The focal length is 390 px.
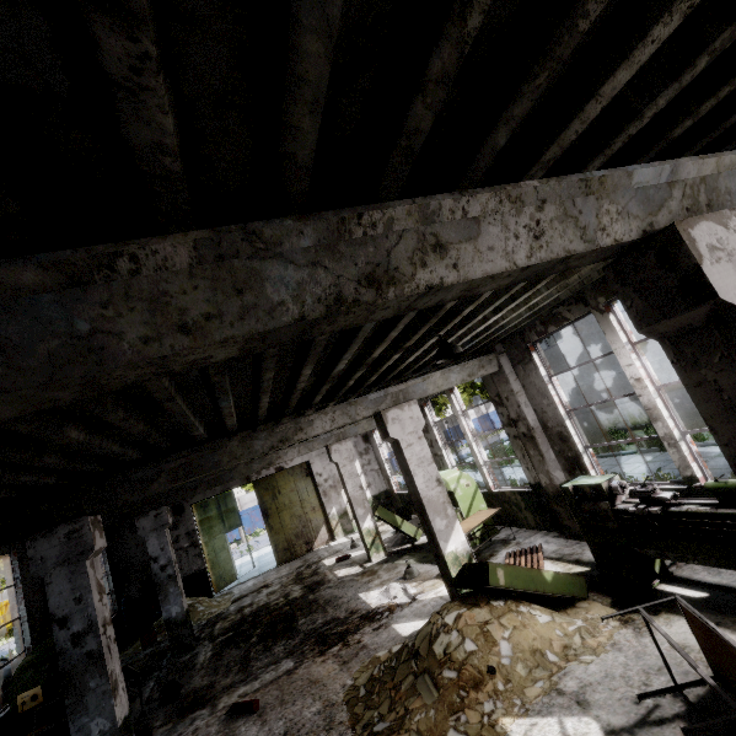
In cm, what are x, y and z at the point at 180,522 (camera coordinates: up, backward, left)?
(-665, -1695, 813)

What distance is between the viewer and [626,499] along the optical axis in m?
6.29

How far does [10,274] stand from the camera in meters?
1.30

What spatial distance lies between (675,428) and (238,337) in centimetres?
722

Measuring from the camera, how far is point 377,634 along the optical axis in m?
7.75

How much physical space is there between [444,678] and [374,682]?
146 centimetres

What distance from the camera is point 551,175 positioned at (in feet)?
9.08

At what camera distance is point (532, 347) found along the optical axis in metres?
8.54

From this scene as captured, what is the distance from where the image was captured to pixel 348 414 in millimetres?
7815

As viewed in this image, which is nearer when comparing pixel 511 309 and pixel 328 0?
pixel 328 0

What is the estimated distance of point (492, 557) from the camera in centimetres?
942

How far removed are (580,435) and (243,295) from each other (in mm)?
8275

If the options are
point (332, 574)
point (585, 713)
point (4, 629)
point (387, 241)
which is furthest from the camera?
point (4, 629)

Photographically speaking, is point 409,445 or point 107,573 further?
point 107,573

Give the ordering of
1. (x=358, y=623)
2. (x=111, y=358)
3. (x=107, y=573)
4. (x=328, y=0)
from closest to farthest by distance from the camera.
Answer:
(x=328, y=0) < (x=111, y=358) < (x=358, y=623) < (x=107, y=573)

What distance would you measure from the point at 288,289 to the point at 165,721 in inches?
384

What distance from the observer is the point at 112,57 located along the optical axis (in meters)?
1.00

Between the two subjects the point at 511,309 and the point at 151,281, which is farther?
the point at 511,309

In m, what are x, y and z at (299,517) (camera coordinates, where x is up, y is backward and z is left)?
(-7.01, -18.60, 3.26)

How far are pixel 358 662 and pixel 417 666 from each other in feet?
5.75

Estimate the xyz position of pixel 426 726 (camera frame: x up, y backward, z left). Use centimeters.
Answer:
(-426, -481, -69)

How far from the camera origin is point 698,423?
14.0 metres

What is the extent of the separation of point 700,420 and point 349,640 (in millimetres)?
13908
